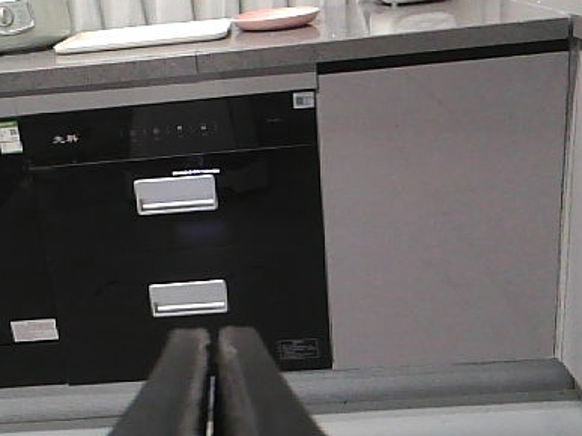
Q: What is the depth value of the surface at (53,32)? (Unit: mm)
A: 1668 millimetres
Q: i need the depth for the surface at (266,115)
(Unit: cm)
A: 140.0 centimetres
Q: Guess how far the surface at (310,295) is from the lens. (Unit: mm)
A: 1544 millimetres
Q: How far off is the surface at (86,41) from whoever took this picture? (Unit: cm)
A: 165.3 centimetres
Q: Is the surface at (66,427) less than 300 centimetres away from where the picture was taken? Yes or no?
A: Yes
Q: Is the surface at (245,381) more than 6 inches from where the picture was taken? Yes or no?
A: No
